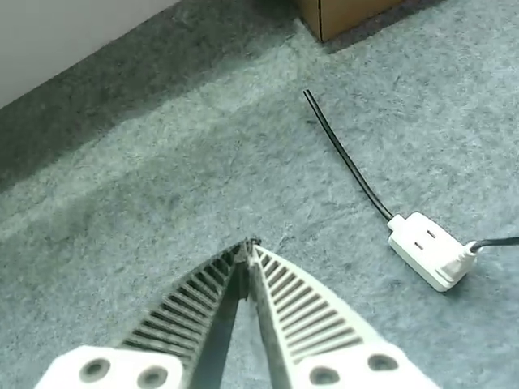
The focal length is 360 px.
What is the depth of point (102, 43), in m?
0.392
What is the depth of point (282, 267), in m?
0.112
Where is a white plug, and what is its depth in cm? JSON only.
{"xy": [424, 245], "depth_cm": 24.1}
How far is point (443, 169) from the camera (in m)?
0.275
